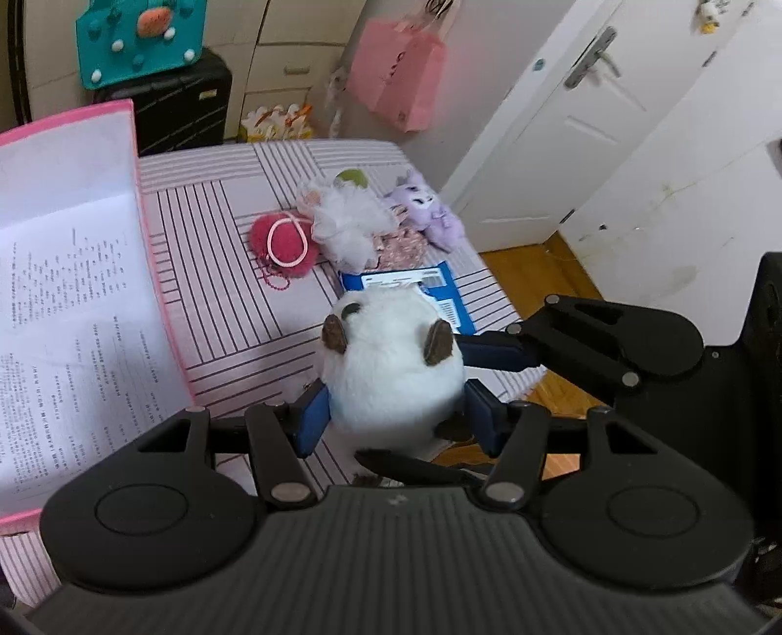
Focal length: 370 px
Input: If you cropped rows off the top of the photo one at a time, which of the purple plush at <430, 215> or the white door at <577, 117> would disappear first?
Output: the white door
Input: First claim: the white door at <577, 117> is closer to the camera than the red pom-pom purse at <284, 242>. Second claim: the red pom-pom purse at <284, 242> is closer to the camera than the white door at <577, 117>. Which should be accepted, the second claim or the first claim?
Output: the second claim
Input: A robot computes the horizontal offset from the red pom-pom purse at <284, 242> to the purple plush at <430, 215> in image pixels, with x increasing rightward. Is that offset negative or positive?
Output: positive
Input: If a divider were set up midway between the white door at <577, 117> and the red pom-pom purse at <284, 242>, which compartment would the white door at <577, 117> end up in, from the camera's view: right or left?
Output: right
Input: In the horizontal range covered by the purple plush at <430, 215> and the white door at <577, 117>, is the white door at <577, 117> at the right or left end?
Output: right
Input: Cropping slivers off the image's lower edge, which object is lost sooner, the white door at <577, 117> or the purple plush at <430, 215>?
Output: the purple plush
